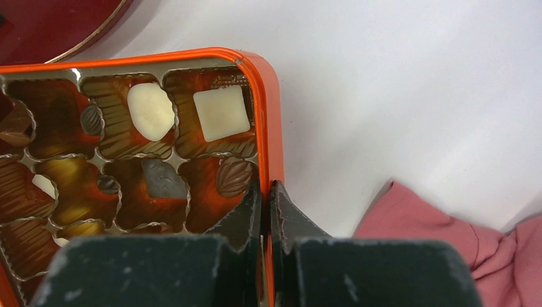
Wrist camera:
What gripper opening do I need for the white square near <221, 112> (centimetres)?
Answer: 2.6 cm
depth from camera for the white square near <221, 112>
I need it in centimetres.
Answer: 15.3 cm
